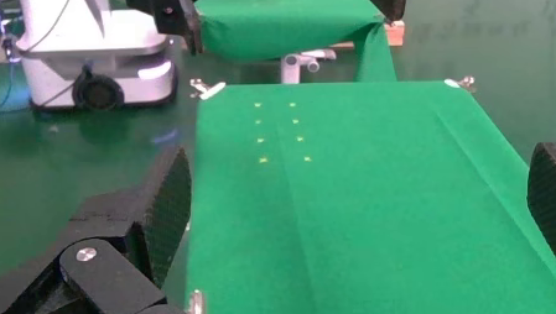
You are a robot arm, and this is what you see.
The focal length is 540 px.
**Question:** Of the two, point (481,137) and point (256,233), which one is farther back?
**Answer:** Of point (481,137) and point (256,233), the one farther from the camera is point (481,137).

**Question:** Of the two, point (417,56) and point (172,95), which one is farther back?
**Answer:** Of point (417,56) and point (172,95), the one farther from the camera is point (417,56).

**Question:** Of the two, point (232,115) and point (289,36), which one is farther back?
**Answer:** Of point (232,115) and point (289,36), the one farther from the camera is point (289,36).

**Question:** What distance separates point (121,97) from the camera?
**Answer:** The depth of point (121,97) is 203cm.

